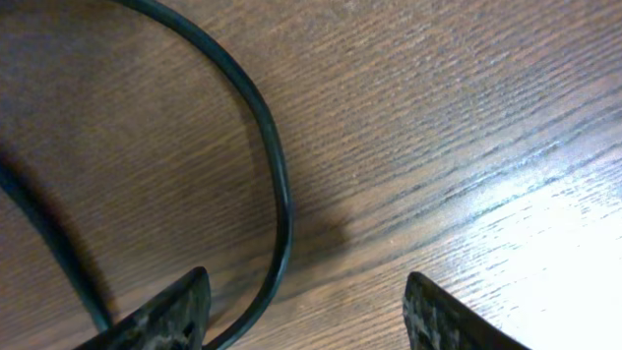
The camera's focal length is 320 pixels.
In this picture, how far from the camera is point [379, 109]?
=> About 0.117 m.
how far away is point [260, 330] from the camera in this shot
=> About 0.132 m.
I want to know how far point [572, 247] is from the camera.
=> About 0.120 m.
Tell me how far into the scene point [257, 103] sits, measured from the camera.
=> About 0.117 m.
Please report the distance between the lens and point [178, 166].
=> About 0.125 m.
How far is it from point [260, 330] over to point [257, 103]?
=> About 0.092 m.
